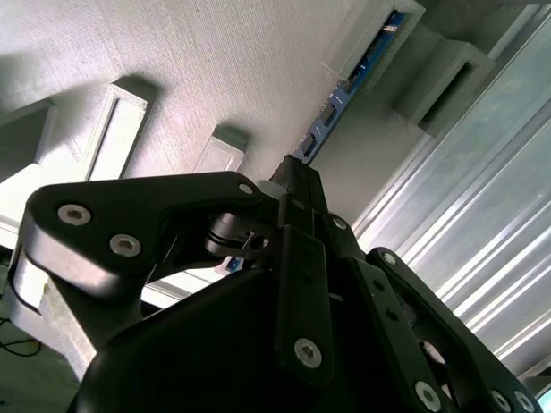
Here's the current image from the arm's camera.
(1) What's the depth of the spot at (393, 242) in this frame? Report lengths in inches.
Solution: 8.3 in.
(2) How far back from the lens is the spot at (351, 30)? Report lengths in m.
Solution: 0.143 m.
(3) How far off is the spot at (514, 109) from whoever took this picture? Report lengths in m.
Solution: 0.174 m.
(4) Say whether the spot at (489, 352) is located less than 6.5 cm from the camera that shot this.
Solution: No.
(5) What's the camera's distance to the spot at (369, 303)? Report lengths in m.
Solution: 0.088 m.
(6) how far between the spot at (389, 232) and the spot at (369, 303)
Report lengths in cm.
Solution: 12.7 cm.
